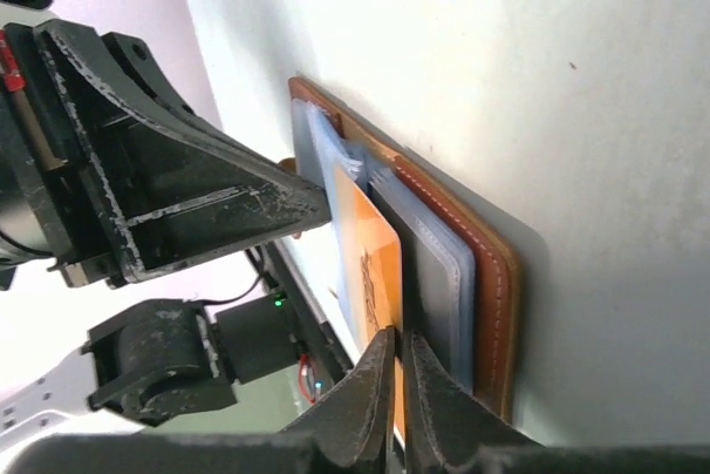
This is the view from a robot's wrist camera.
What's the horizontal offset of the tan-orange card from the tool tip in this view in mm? 8 mm left
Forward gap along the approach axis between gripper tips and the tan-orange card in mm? 20 mm
